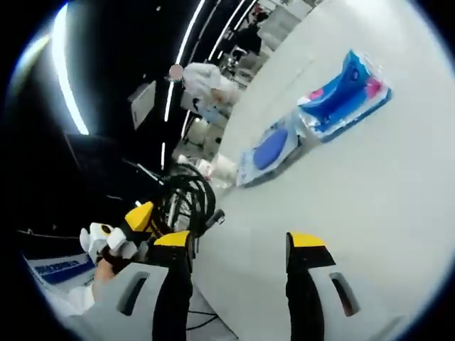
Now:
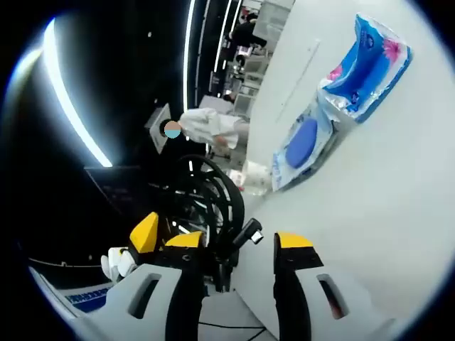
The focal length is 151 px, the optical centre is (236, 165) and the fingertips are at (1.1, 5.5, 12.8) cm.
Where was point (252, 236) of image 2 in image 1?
[213, 224]
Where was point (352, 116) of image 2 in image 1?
[318, 136]
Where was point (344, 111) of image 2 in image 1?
[311, 129]
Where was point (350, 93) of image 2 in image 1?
[322, 115]
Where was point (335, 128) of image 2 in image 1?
[301, 143]
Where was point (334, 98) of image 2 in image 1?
[306, 116]
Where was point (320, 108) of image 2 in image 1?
[293, 122]
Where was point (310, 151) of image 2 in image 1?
[275, 157]
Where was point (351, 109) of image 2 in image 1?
[318, 129]
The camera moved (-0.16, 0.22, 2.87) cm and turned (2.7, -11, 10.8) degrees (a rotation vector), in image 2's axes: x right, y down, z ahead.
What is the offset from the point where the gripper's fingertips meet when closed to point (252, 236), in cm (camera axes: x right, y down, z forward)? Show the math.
Same point in image 1: (213, 224)
Lens distortion: too large to triangulate
Depth by eye ≈ 11.7 cm
Right of the camera ≈ 1.3 cm
Down from the camera ≈ 6.0 cm
From the fingertips = (right, down, depth) - fingertips = (1.3, 6.0, 11.7) - (1.1, 5.5, 12.8) = (0.2, 0.5, -1.1) cm
Would closing now pinch that exact spot? yes
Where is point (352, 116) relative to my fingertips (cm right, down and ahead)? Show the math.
Same point in image 1: (318, 136)
Lens distortion: too large to triangulate
Depth by eye ≈ 13.3 cm
Right of the camera ≈ 13.9 cm
Down from the camera ≈ -5.8 cm
From the fingertips = (right, down, depth) - fingertips = (13.9, -5.8, 13.3) - (1.1, 5.5, 12.8) = (12.8, -11.3, 0.5) cm
Would closing now pinch that exact spot? no
